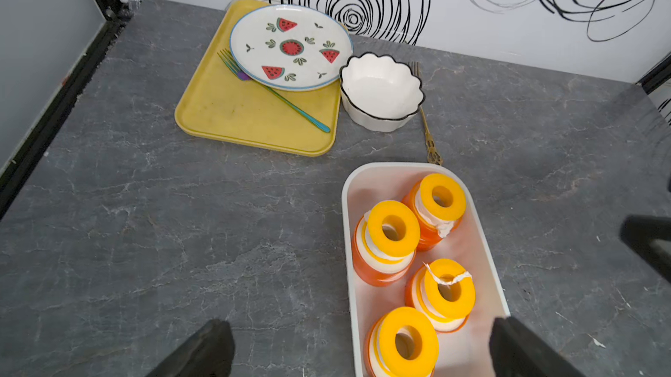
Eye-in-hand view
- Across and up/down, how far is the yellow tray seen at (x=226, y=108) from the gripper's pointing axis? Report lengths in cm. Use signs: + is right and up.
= (-19.8, -3.5)
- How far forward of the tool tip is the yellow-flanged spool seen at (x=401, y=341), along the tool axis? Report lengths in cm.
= 12.7
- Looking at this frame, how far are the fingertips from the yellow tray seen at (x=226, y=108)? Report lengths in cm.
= 40.9
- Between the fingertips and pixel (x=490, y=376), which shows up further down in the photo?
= Pixel (x=490, y=376)
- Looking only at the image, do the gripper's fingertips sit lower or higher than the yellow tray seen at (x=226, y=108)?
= Lower
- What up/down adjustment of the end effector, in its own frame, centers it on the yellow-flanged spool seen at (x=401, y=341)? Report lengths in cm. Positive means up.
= -19.8
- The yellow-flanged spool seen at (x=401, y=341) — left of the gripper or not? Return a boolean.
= False
